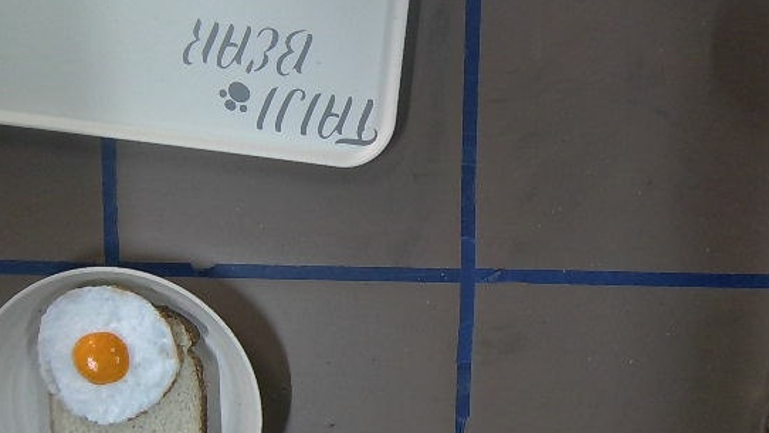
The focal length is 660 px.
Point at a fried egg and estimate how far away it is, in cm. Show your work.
Position in the image: (107, 352)
Endpoints: (84, 287), (128, 418)
Size in pixels = sqrt((128 - 84)^2 + (418 - 287)^2) = 138 px
True size ≈ 9.1 cm
Depth = focal length * true size / size in pixels = 660 * 9.1 / 138 = 43.5 cm
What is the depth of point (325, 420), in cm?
47.0
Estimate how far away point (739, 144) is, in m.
0.451
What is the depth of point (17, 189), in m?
0.448
